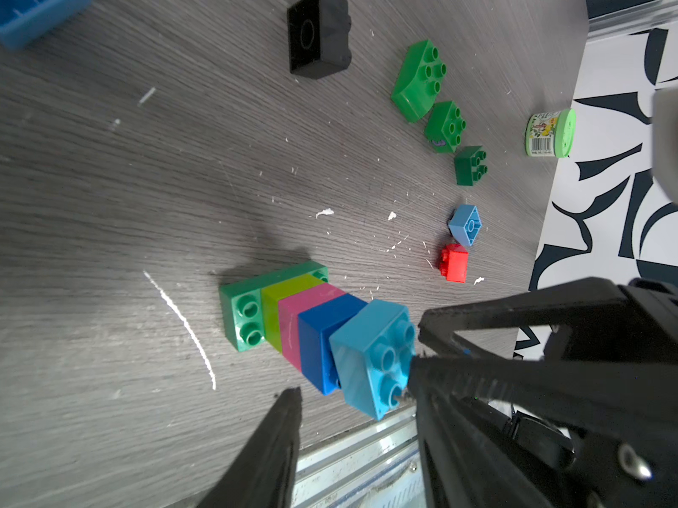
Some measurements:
After a horizontal flip of this photo, the gripper would be on which side of the light blue brick at pixel (465, 223): left or right?
=> Right
Would a small pan to the right move the light blue brick at pixel (465, 223) closer to the edge of the picture?
=> No
If rows were numbered upward starting from the bottom edge, which of the light blue brick at pixel (465, 223) or the green brick at pixel (423, 71) would be in a higher-numbered row?
=> The green brick
